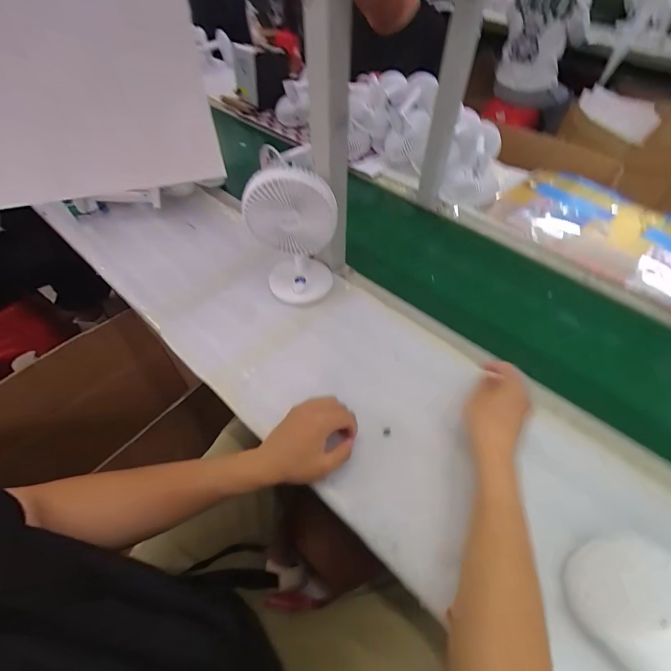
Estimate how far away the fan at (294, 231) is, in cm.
56.1
